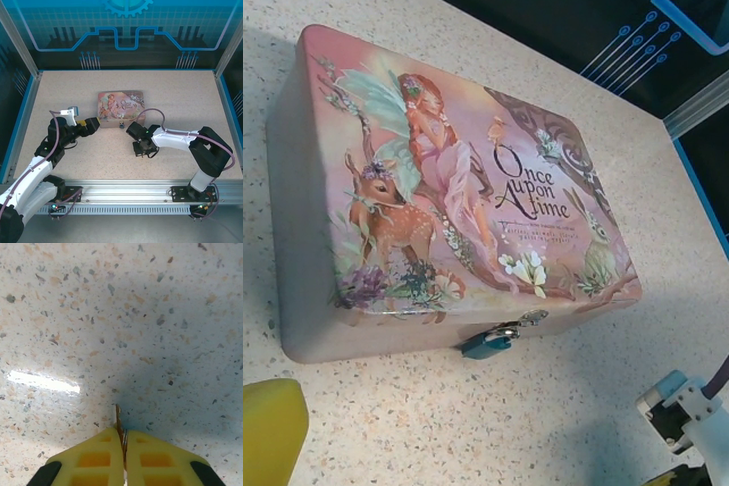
How far forward along the tool axis does the pink fairy-tale tin at pixel (436,185) sit relative to the gripper's fingertips? Tell me briefly. Answer: About 172 mm along the axis.
Is the gripper more to the left than the pink fairy-tale tin at pixel (436,185) is? (Y/N) Answer: N
